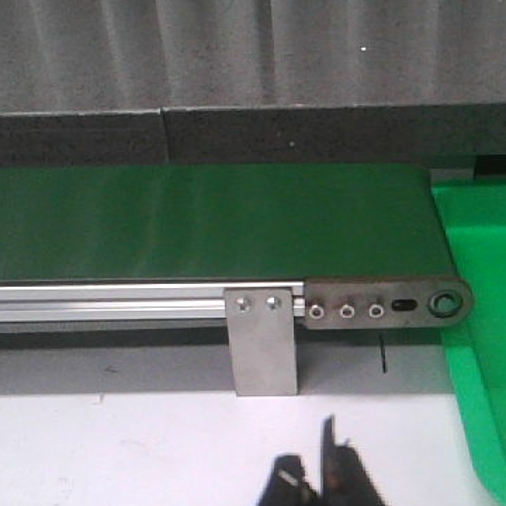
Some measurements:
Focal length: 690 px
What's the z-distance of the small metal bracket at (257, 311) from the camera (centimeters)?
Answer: Around 33.8 centimeters.
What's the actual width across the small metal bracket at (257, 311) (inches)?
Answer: Just about 1.3 inches.
